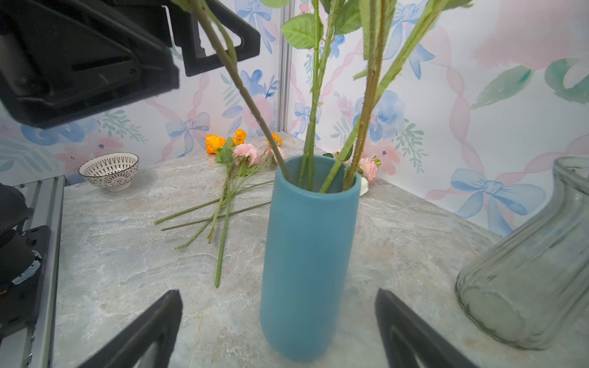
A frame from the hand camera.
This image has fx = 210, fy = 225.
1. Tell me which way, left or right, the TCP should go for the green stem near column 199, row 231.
left
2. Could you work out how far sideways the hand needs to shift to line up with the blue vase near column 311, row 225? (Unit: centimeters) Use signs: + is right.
+2.7
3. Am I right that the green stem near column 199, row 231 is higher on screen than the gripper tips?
yes
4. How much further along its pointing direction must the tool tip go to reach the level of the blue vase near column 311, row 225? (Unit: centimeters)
6.4
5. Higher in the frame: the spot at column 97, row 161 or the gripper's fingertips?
the spot at column 97, row 161
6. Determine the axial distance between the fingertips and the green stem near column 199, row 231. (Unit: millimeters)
260
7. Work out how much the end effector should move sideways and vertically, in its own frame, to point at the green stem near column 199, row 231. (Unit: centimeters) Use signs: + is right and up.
-15.0, -17.2
